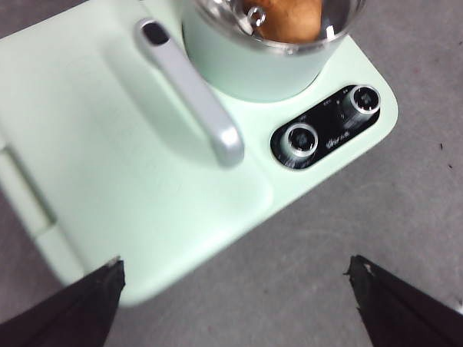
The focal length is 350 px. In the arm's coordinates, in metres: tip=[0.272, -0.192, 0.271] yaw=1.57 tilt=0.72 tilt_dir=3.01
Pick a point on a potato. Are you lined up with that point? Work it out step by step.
Potato: pixel (292, 22)
Going straight down, the gripper lands at: (212, 297)
Gap right in the picture ≈ 0.056 m
Gap up in the picture ≈ 0.213 m
Picture right, in the arm's axes = (cos(yaw), sin(yaw)) = (cos(1.57), sin(1.57)) = (0.001, 1.000)
Picture up, in the arm's axes = (-sin(yaw), cos(yaw)) = (-1.000, 0.001)
Move = gap right * picture right + gap up * picture up = 0.056 * (0.001, 1.000) + 0.213 * (-1.000, 0.001) = (-0.213, 0.056) m
New position = tip + move = (0.272, -0.192) + (-0.213, 0.056) = (0.059, -0.136) m
Distance to move = sqrt((-0.213)^2 + 0.056^2) = 0.220 m
Lined up (within 0.02 m)? 0.220 >= 0.02, so no
